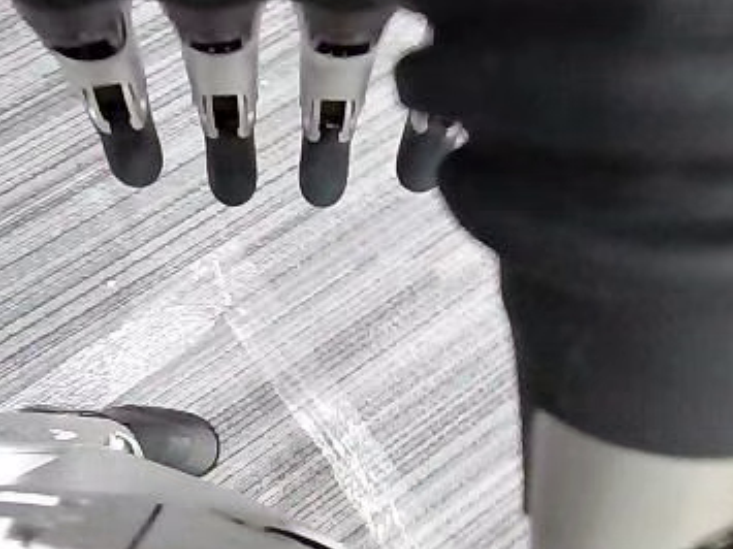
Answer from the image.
[request] I'd like the distance from the camera to the point at [560, 521]. Round it.
[reply] 8cm.
[request] distance camera the point at [391, 195]
Round it.
[reply] 65cm.
[request] which of the point at [626, 477] and the point at [482, 477] does the camera see from farther away
[reply] The point at [482, 477].
[request] is the point at [174, 190] closer than 110cm to the camera
[reply] Yes.
[request] camera to the point at [581, 364] distance pls
Round it.
[reply] 7cm.
[request] The point at [174, 190] from the point at [560, 521], distance? Round it.
[reply] 57cm.
